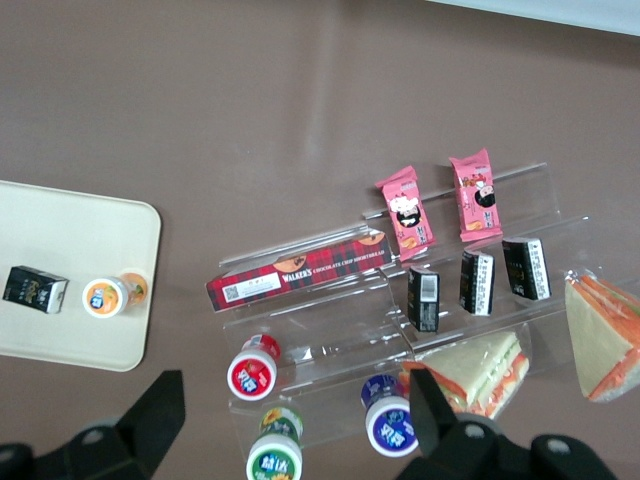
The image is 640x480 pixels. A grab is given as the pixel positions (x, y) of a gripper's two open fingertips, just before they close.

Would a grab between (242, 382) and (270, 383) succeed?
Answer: No

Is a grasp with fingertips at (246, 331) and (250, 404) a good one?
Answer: Yes

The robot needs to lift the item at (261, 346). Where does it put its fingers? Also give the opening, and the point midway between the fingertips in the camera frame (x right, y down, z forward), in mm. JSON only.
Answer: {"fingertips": [[227, 355], [284, 380]], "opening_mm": 75, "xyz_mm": [-82, 154, 464]}

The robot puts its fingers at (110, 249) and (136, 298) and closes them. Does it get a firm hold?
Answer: No

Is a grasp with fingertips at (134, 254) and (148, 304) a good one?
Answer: No

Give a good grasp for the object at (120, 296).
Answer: [[105, 269], [122, 318]]

